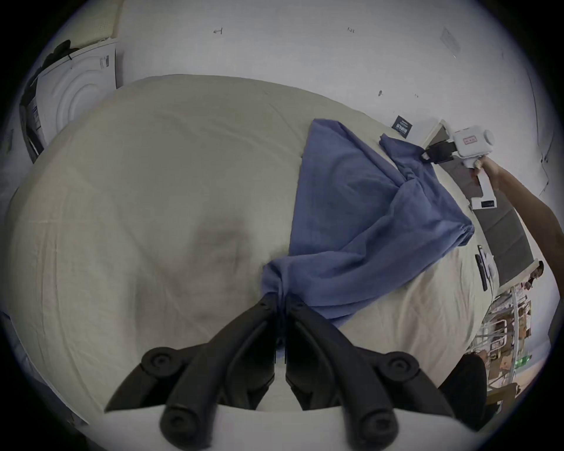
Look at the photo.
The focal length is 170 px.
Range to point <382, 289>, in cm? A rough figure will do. Approx. 14 cm.
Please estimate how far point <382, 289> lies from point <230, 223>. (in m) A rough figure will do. Approx. 0.16 m.
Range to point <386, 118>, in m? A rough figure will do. Approx. 0.84 m.
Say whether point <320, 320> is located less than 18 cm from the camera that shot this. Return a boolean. True
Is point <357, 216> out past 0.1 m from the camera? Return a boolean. True
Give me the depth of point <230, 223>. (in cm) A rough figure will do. Approx. 15 cm.
